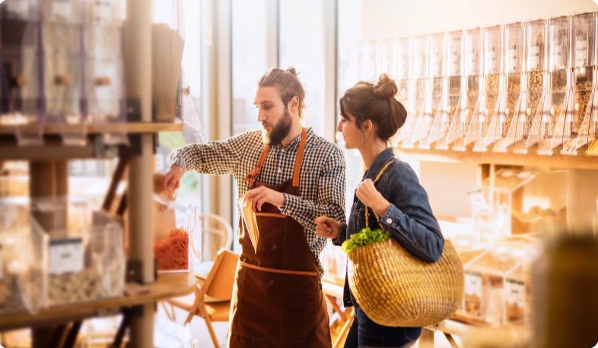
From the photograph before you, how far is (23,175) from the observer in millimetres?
1031

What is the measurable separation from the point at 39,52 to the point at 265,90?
135cm

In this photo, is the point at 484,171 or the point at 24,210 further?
the point at 484,171

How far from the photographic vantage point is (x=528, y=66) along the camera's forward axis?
2.20 metres

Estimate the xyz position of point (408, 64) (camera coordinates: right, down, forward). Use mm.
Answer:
(625, -625, 2712)

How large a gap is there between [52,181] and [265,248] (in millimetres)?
1186

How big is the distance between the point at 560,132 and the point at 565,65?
291 mm

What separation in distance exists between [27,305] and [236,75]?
3836 millimetres

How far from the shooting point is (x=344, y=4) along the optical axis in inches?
156

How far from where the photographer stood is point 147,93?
1188mm

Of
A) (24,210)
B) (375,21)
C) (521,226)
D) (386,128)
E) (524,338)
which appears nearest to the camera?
(524,338)

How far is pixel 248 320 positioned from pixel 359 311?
653 mm

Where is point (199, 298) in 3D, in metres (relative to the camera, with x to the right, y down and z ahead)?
(-0.62, 0.78, 2.97)

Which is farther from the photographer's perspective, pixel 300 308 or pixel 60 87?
pixel 300 308

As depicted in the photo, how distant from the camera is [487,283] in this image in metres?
1.70

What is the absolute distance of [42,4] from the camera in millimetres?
1007

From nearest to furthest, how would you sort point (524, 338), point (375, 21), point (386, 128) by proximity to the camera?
point (524, 338)
point (386, 128)
point (375, 21)

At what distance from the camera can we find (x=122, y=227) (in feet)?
3.76

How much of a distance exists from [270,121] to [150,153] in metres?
1.11

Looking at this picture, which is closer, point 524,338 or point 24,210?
point 524,338

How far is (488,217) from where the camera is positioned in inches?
87.3

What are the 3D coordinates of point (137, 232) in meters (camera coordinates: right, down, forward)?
(-0.40, 0.15, 1.18)

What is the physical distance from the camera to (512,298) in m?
0.73
